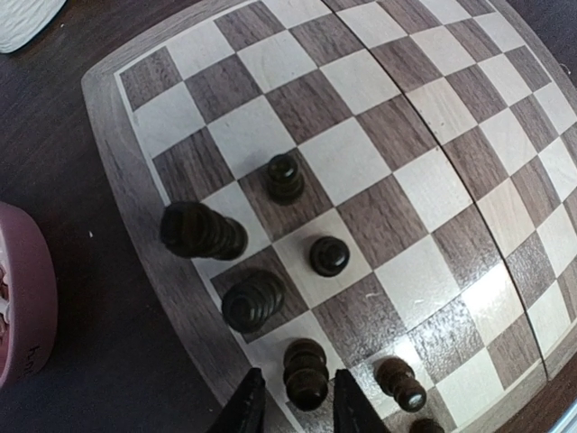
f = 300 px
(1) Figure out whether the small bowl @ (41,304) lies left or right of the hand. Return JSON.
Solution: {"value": "left"}
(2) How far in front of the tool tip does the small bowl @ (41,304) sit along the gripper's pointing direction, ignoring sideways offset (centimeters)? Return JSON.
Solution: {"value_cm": 3.1}
